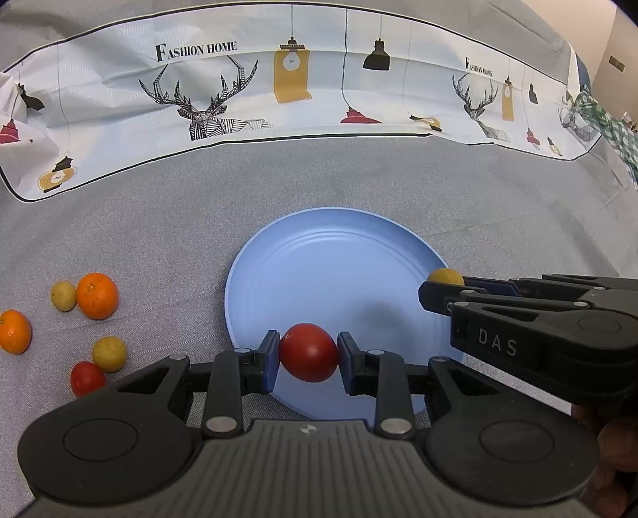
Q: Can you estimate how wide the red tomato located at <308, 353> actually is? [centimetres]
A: I'd say 3cm.
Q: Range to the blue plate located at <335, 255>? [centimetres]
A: I'd estimate 27cm.
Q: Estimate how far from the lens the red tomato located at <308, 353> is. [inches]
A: Looks like 5in.
